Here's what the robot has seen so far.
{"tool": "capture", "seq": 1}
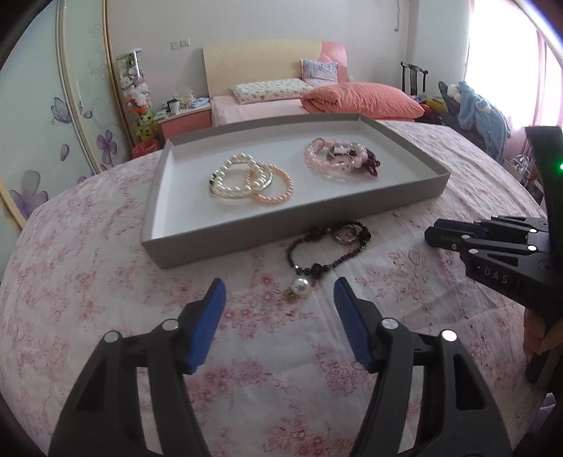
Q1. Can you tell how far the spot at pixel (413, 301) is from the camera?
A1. 13.3 cm.

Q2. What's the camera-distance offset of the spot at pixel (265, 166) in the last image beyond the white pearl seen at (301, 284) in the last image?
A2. 9.8 cm.

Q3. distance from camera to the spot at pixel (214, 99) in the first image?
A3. 163.5 cm.

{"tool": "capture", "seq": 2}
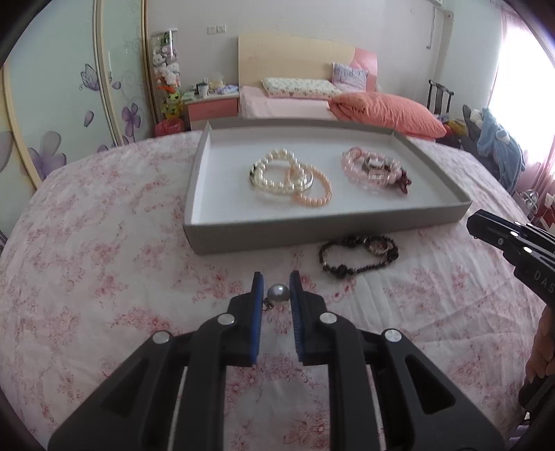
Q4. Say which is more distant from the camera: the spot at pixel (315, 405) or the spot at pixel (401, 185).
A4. The spot at pixel (401, 185).

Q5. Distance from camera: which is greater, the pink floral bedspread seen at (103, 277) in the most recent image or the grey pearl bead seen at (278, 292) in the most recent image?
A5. The pink floral bedspread.

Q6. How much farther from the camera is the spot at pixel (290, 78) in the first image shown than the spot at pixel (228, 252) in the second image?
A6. 159.8 cm.

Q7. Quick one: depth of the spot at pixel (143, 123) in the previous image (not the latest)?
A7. 146.3 cm.

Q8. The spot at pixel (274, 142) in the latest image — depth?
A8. 29.3 cm.

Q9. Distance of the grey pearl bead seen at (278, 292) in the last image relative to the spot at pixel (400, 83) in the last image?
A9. 299.1 cm.

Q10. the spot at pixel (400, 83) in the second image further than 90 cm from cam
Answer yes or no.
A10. Yes.

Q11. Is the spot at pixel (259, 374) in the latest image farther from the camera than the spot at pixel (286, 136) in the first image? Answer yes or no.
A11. No.

